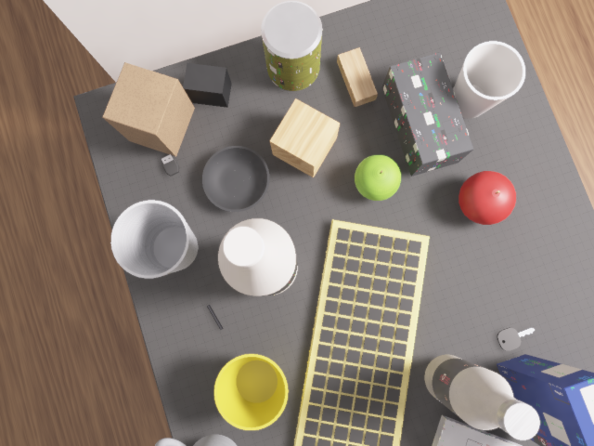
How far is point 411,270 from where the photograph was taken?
676 mm

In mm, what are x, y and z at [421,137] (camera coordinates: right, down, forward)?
(155, -106, 646)

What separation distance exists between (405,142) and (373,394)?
32.7cm

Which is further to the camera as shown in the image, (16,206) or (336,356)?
(16,206)

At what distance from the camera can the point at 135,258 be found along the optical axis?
2.070 ft

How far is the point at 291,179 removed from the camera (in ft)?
2.335

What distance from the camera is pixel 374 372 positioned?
66.2 centimetres

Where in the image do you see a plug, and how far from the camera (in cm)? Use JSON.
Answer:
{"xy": [170, 165], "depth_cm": 70.9}

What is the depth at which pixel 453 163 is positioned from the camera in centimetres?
70.0

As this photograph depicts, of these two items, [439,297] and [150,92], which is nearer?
[150,92]

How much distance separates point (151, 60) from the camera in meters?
1.043

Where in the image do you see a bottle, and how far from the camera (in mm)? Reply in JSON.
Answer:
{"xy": [251, 251], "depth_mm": 397}

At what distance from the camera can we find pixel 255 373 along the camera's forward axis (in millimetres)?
674

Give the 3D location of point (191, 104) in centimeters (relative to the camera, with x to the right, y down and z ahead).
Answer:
(-14.3, -16.1, 70.9)

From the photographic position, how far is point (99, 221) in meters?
1.373

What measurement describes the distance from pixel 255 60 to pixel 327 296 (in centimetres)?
34.4

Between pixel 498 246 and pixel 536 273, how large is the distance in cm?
6.0

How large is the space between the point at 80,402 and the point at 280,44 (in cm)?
109.3

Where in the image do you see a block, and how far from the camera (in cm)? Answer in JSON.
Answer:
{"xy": [356, 77], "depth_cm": 70.7}

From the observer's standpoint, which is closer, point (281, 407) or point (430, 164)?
point (281, 407)
